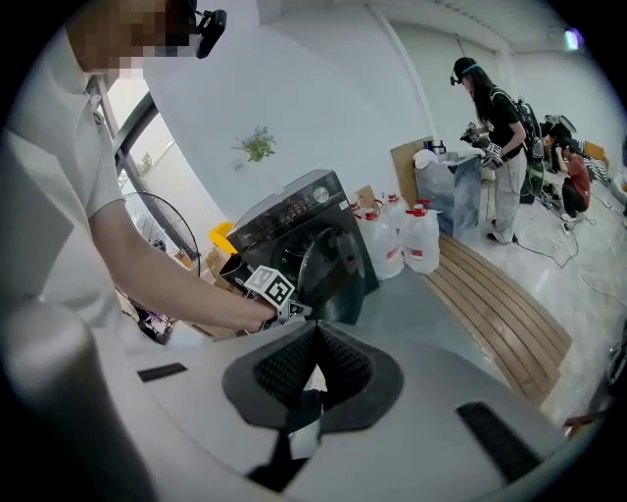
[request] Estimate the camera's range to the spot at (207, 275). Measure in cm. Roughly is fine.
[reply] About 132 cm
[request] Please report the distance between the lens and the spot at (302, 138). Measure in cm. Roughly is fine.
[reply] About 105 cm
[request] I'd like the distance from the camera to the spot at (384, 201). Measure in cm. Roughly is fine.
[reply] About 113 cm
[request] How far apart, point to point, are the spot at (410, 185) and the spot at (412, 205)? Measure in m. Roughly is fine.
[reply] About 0.23 m
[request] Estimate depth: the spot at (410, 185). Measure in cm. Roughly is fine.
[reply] About 138 cm
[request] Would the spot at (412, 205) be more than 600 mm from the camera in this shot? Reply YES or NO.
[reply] YES
